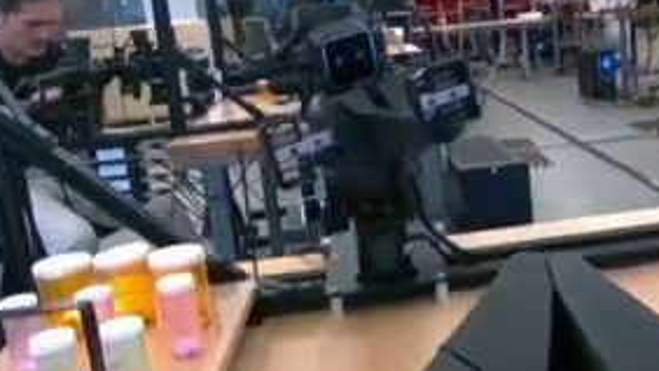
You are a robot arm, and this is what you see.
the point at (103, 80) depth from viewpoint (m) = 2.32
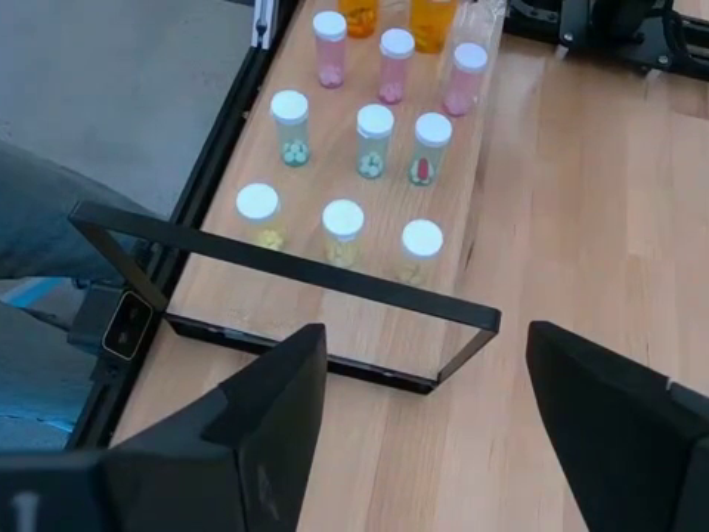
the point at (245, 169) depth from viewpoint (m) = 0.40
